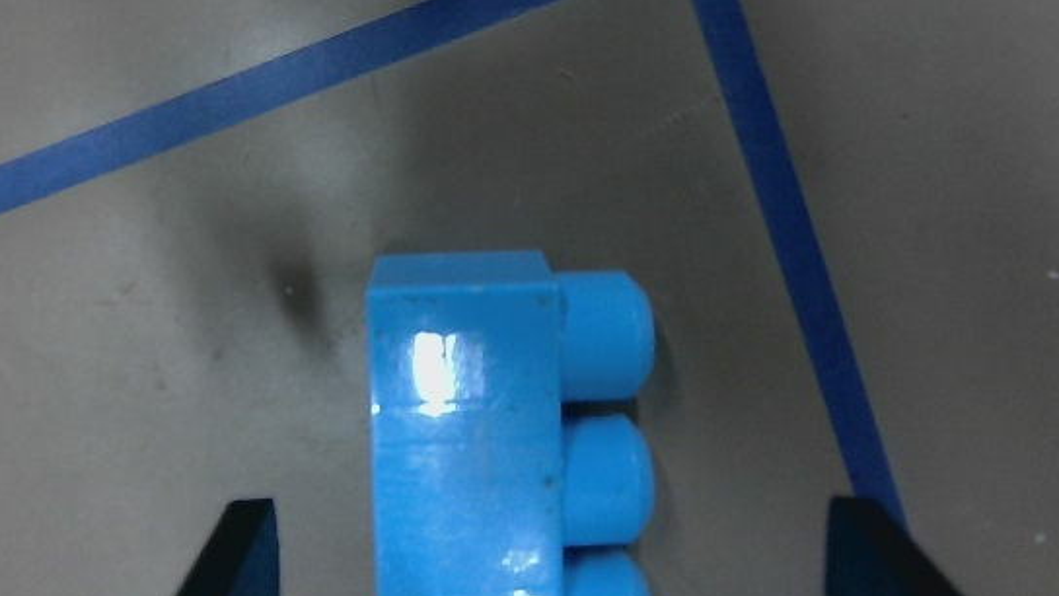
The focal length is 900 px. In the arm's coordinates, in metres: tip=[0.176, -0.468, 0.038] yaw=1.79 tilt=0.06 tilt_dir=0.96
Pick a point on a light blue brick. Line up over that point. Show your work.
Light blue brick: at (466, 480)
Going straight down, the gripper lands at: (549, 475)
Error right in the picture ≈ -0.016 m
Error up in the picture ≈ 0.001 m
Picture right, in the arm's axes = (cos(yaw), sin(yaw)) = (cos(1.79), sin(1.79)) = (-0.217, 0.976)
Picture up, in the arm's axes = (-sin(yaw), cos(yaw)) = (-0.976, -0.217)
Move = error right × picture right + error up × picture up = -0.016 × (-0.217, 0.976) + 0.001 × (-0.976, -0.217) = (0.002, -0.016) m
New position = tip + move = (0.176, -0.468) + (0.002, -0.016) = (0.178, -0.484) m
Distance to move = √(0.002² + (-0.016)²) = 0.016 m
Lined up before moving (within 0.02 m)? 0.016 < 0.02, so yes
